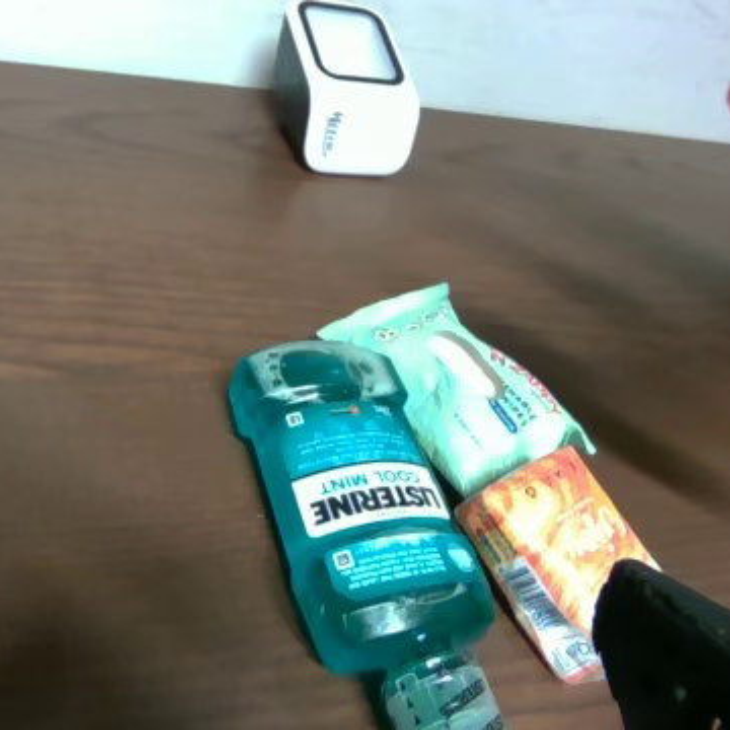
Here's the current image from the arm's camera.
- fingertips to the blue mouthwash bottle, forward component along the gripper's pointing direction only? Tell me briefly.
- Approx. 8.9 centimetres.
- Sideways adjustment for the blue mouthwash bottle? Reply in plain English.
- 3.6 centimetres right to line up with the blue mouthwash bottle.
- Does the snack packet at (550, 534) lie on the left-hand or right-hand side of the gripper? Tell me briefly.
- I'd say right.
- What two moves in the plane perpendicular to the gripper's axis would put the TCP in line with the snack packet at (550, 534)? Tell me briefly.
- Move the gripper 9.9 centimetres right and 8.7 centimetres down.
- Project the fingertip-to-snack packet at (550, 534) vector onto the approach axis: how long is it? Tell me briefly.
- The snack packet at (550, 534): 11.6 centimetres.
